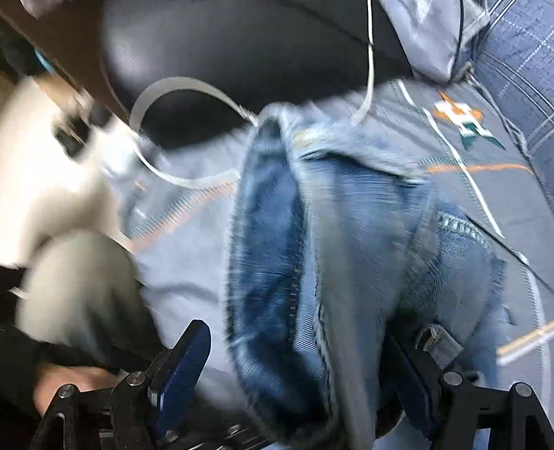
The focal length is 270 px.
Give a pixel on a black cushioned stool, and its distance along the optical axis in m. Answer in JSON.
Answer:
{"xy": [233, 54], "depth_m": 0.228}

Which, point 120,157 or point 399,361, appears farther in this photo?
point 120,157

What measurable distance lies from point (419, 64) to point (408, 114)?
0.249 ft

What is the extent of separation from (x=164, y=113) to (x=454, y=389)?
0.305m

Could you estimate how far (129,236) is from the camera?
26.6cm

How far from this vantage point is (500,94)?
0.240 meters

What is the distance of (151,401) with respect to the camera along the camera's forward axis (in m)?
0.063

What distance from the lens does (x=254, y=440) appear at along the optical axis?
9.7 cm

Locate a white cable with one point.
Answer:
(180,83)

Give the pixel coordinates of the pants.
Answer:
[325,264]

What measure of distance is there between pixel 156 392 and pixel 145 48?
29.9 cm

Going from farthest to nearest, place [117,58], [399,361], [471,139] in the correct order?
1. [471,139]
2. [117,58]
3. [399,361]

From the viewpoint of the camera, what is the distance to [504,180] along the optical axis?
22.7cm

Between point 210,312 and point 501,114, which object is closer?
point 210,312

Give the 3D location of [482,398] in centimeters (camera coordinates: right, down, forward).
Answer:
(6.2, 5.1, 5.1)

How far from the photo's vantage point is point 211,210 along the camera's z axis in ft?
0.816

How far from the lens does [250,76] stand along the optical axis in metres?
0.242

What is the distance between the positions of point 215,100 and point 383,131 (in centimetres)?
17.5

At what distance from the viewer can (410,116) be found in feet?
0.861

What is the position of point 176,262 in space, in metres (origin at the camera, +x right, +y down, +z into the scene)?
(-0.096, 0.034, 0.244)
